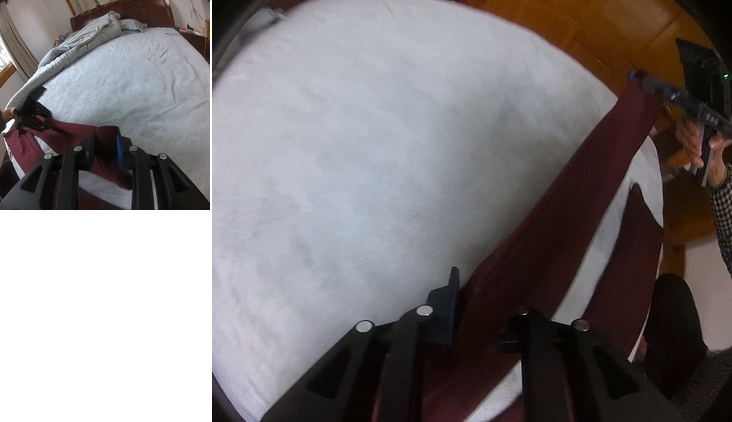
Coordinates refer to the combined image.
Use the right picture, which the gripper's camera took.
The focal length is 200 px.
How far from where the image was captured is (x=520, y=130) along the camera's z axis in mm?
199

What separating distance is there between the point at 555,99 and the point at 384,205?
279mm

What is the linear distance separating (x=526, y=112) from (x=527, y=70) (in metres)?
0.125

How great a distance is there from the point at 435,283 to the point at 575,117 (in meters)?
0.296

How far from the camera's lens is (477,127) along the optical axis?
0.611ft

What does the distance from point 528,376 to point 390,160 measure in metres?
0.172

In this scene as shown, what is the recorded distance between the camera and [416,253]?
143 millimetres

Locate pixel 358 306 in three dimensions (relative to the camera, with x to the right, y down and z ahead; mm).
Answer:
(-83, 62, 122)

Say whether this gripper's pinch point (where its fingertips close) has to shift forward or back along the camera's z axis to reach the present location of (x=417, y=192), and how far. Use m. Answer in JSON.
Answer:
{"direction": "forward", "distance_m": 0.025}

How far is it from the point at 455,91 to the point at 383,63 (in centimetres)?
12.3

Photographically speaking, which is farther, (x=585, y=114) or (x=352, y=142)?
(x=585, y=114)

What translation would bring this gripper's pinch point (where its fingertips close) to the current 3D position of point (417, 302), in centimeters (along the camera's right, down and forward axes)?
(-3.9, 2.3, 0.3)

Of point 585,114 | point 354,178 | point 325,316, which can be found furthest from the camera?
point 585,114

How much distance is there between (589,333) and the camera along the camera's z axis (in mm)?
62

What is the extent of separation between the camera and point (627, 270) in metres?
0.186

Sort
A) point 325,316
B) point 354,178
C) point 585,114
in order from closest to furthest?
point 325,316, point 354,178, point 585,114

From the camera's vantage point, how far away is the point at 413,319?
0.258 ft

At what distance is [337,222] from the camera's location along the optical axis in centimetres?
13.4

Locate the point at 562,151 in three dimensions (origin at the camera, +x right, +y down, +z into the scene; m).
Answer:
(0.109, -0.085, 0.210)

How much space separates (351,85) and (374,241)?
0.198m

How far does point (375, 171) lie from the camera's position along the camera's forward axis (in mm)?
151

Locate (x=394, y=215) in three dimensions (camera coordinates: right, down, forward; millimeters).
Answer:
(-59, -5, 146)

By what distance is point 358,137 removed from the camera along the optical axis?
15.6 cm

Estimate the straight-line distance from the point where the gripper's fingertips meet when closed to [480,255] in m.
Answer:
0.026

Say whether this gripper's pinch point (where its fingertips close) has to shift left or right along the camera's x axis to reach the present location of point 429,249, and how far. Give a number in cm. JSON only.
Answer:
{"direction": "left", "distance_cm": 3.1}

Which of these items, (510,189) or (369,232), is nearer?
(369,232)

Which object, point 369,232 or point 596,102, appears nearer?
point 369,232
